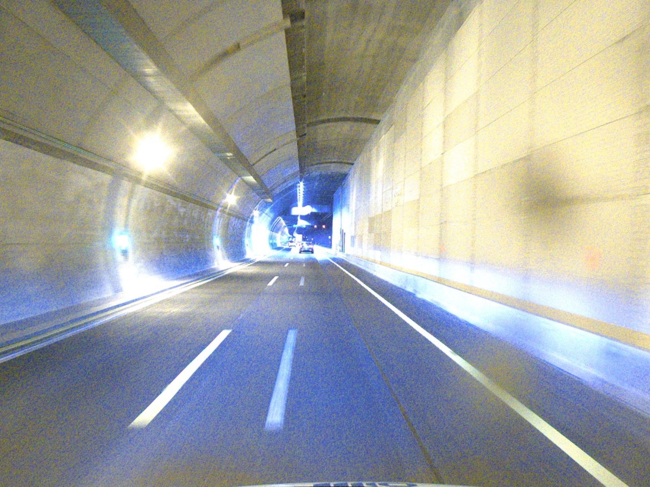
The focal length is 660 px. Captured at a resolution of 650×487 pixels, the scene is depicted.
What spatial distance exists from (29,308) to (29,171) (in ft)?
8.03

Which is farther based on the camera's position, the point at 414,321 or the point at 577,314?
the point at 414,321

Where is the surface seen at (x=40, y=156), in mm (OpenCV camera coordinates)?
(-5475, -1597, 12678)

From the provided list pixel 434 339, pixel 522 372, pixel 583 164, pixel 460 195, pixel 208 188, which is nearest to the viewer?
pixel 522 372

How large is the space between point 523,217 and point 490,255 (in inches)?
89.5

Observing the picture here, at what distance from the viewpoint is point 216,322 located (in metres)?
12.5

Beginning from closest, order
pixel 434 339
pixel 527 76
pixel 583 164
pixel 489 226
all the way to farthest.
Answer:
pixel 583 164
pixel 434 339
pixel 527 76
pixel 489 226

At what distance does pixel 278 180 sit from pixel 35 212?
4046 centimetres

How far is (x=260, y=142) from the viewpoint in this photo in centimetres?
3269

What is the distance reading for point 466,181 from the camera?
669 inches

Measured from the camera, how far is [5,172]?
11465 mm

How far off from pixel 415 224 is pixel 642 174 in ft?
56.3

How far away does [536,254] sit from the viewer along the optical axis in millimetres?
11466

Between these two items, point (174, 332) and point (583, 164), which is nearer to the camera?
point (583, 164)

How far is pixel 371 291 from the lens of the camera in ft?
68.1

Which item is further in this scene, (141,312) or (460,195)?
(460,195)

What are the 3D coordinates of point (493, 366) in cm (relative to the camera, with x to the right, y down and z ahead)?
(213, 148, 826)

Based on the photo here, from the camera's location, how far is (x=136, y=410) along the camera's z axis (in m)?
6.00

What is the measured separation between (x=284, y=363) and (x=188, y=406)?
7.29 ft

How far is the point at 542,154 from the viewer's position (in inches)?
450

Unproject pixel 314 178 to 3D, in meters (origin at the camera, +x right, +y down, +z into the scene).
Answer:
(-1.12, -6.58, 70.11)

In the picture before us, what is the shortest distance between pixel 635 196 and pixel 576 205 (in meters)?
1.76

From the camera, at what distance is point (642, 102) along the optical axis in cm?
791
